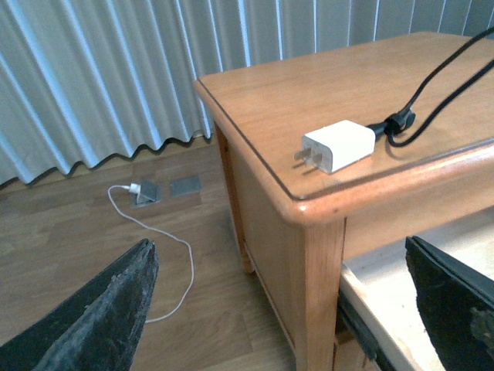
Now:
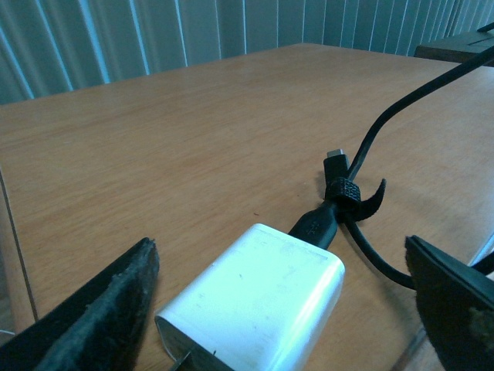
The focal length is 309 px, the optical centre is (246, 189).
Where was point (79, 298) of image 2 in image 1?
on the gripper
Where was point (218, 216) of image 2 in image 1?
hidden
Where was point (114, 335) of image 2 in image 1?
on the gripper
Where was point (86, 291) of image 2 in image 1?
on the gripper
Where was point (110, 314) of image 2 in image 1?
on the gripper
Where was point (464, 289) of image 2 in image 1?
on the gripper
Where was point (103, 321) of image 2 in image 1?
on the gripper
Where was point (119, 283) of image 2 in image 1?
on the gripper
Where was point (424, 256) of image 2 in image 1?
on the gripper
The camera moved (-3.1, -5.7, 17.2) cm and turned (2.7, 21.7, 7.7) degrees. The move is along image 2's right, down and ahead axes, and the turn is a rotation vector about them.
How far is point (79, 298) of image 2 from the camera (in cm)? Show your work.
Match in image 1: it moves with the camera, so can't triangulate
Estimated depth: about 7.1 cm
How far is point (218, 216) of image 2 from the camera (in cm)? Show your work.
Match in image 1: hidden, so can't triangulate
Estimated depth: about 18.2 cm
